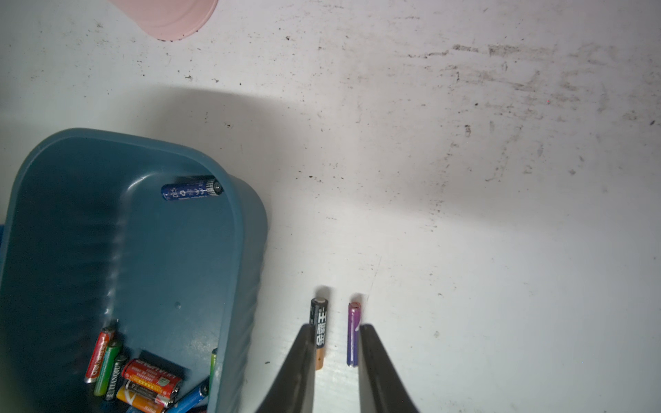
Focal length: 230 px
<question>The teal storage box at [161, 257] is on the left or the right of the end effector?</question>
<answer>Left</answer>
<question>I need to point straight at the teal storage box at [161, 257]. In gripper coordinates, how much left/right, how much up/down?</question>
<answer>15.3 cm left, 4.3 cm down</answer>
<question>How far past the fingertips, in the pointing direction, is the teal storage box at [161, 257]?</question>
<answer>10.2 cm</answer>
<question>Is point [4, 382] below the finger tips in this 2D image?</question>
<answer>Yes</answer>
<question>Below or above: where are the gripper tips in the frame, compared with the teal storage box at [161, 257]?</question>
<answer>Below</answer>
